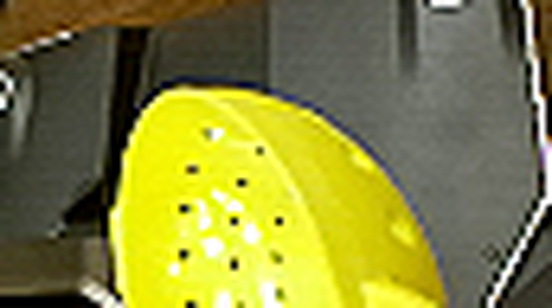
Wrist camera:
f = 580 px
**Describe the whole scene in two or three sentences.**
A bright yellow, rounded object with small dark dots on its face fills the lower middle of a blurry, low-resolution photo. Behind it are grey and dark surfaces, with a brown area at the top left and white lines near the right edge.

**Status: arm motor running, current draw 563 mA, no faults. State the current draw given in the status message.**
563 mA

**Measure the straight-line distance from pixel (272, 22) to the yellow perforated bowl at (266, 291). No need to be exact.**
0.39 metres

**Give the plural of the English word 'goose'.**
Geese

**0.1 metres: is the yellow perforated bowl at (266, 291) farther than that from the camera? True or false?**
true

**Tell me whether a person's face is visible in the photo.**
No, there is no person's face in view.

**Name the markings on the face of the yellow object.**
Small dark dots and white flecks

